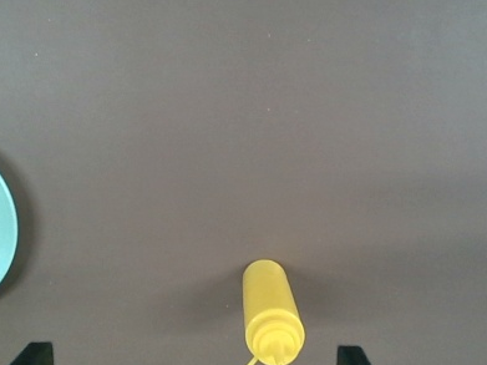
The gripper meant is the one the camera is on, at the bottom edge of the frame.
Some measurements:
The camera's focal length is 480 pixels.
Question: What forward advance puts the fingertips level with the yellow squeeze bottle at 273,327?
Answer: About 210 mm.

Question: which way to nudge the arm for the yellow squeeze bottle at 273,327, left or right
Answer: Looks like right.

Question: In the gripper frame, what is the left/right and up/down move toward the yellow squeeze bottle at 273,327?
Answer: Go 46 mm to the right and 82 mm down.

